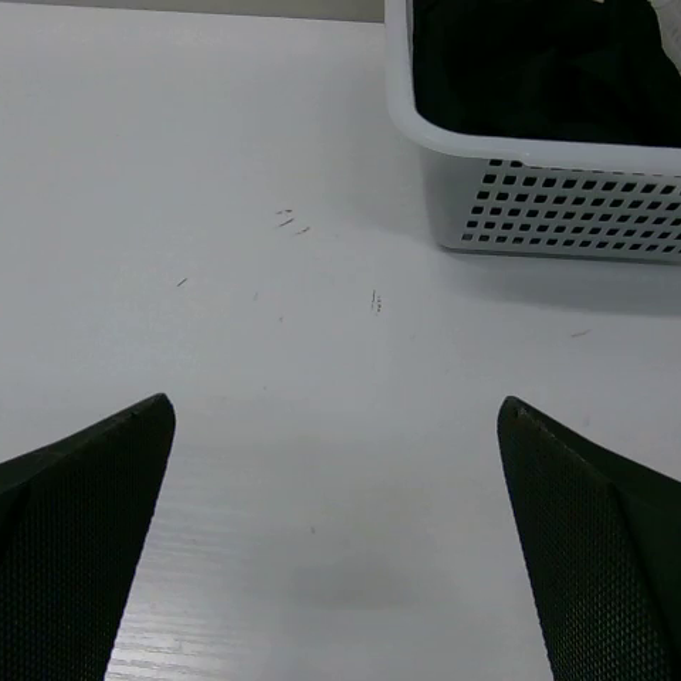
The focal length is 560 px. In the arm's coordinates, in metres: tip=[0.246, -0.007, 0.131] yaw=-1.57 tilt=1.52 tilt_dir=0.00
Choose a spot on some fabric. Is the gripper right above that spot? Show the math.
Fabric: pixel (539, 70)
Spot straight below the gripper: (338, 543)
Error right in the picture ≈ 0.123 m
Error up in the picture ≈ 0.277 m
Picture right, in the arm's axes = (cos(yaw), sin(yaw)) = (cos(-1.57), sin(-1.57)) = (0.001, -1.000)
Picture up, in the arm's axes = (-sin(yaw), cos(yaw)) = (1.000, 0.001)
Move = error right · picture right + error up · picture up = 0.123 · (0.001, -1.000) + 0.277 · (1.000, 0.001) = (0.277, -0.123) m
Target = tip + move = (0.246, -0.007) + (0.277, -0.123) = (0.523, -0.130) m
Distance to move = √(0.277² + (-0.123)²) = 0.303 m
Lined up (within 0.02 m)? 0.303 ≥ 0.02, so no
